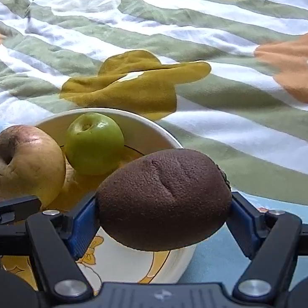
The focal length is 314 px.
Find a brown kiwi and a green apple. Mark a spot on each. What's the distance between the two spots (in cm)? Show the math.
Brown kiwi: at (164, 201), depth ≈ 11.4 cm
Green apple: at (95, 148), depth ≈ 24.8 cm
Gap in the image plane ≈ 5.5 cm
Depth gap = 24.8 - 11.4 = 13.4 cm
Total distance = √(gap in the image plane² + depth gap²) = √(5.5² + 13.4²) = 14.5 cm
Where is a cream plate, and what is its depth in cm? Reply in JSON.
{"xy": [155, 130], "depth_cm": 27.0}
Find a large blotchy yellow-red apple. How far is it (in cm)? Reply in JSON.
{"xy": [23, 165], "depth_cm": 21.7}
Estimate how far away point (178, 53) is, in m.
0.707
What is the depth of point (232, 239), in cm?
23.4
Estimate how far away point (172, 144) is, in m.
0.256
